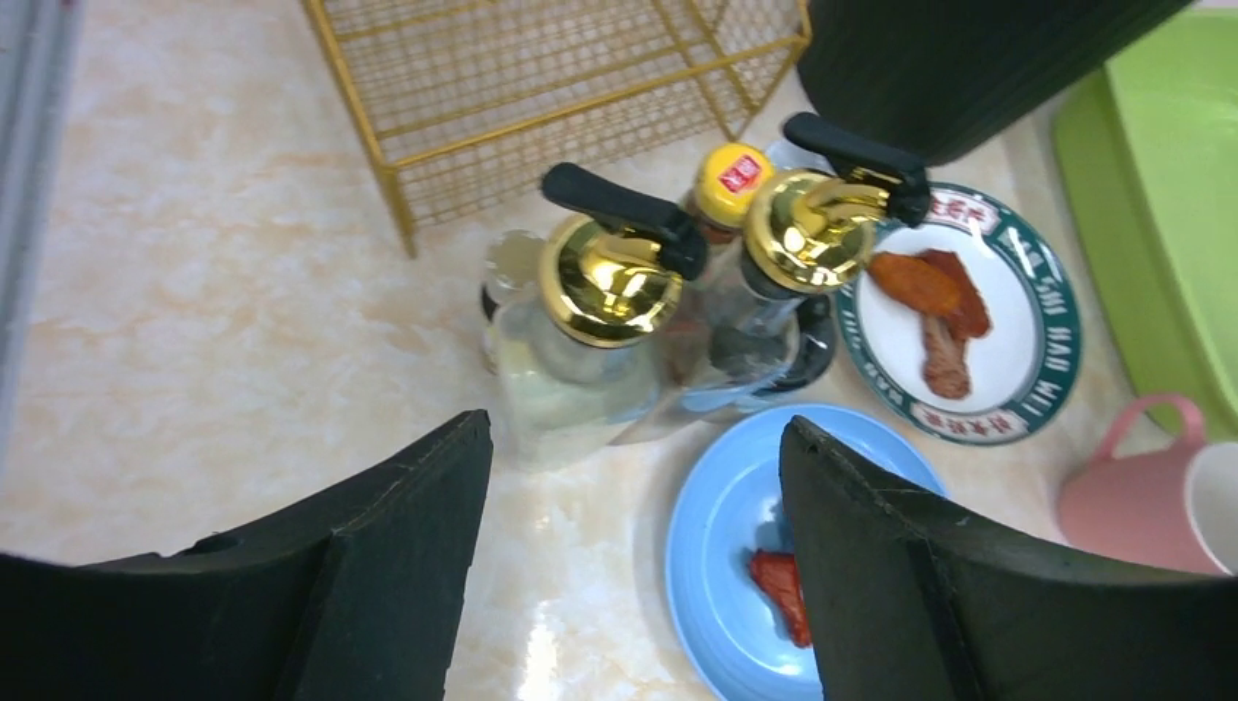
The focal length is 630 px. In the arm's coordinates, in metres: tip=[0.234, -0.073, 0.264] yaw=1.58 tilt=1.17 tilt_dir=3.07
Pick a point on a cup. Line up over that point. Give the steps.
Cup: at (1145, 504)
Going straight down, the gripper lands at: (554, 500)
Error right in the picture ≈ 0.350 m
Error up in the picture ≈ -0.003 m
Picture right, in the arm's axes = (cos(yaw), sin(yaw)) = (cos(1.58), sin(1.58)) = (-0.009, 1.000)
Picture up, in the arm's axes = (-sin(yaw), cos(yaw)) = (-1.000, -0.009)
Move = error right × picture right + error up × picture up = 0.350 × (-0.009, 1.000) + (-0.003) × (-1.000, -0.009) = (0.000, 0.350) m
New position = tip + move = (0.234, -0.073) + (0.000, 0.350) = (0.234, 0.277) m
Distance to move = √(0.000² + 0.350²) = 0.350 m
Lined up already (within 0.02 m)? 0.350 ≥ 0.02, so no
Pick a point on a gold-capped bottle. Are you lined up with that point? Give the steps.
Gold-capped bottle: at (578, 365)
Going straight down, the gripper lands at: (554, 500)
Error right in the picture ≈ -0.009 m, ignoring height (the point only appears right of the landing spot because of the viewpoint)
Error up in the picture ≈ 0.025 m
Picture right, in the arm's axes = (cos(yaw), sin(yaw)) = (cos(1.58), sin(1.58)) = (-0.009, 1.000)
Picture up, in the arm's axes = (-sin(yaw), cos(yaw)) = (-1.000, -0.009)
Move = error right × picture right + error up × picture up = -0.009 × (-0.009, 1.000) + 0.025 × (-1.000, -0.009) = (-0.025, -0.009) m
New position = tip + move = (0.234, -0.073) + (-0.025, -0.009) = (0.209, -0.082) m
Distance to move = √((-0.025)² + (-0.009)²) = 0.027 m
Lined up (within 0.02 m)? 0.027 ≥ 0.02, so no
